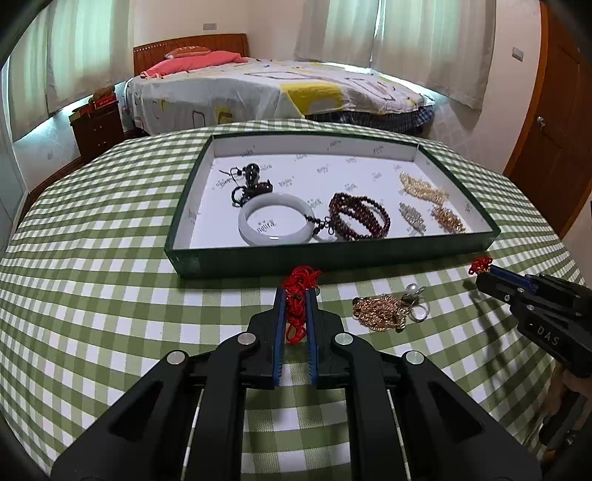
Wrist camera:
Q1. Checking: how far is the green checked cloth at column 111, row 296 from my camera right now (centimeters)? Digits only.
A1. 13.9

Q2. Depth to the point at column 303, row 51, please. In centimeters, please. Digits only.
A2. 159.0

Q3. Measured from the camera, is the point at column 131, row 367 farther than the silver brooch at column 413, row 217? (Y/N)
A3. N

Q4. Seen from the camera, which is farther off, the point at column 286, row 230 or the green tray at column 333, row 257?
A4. point at column 286, row 230

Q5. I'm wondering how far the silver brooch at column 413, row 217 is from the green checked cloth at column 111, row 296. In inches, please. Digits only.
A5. 11.9

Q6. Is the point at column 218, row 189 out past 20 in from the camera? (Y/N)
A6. N

